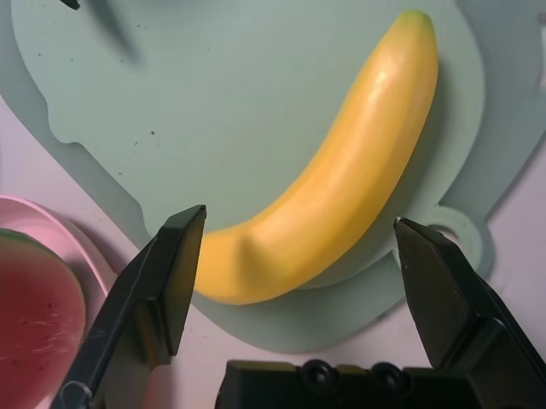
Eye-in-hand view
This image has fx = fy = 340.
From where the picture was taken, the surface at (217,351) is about 190 millimetres away.
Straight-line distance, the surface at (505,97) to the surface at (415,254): 82 millimetres.
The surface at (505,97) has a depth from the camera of 136 millimetres.
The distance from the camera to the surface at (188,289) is 105 millimetres.
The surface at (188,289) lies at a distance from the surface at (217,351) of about 102 millimetres.
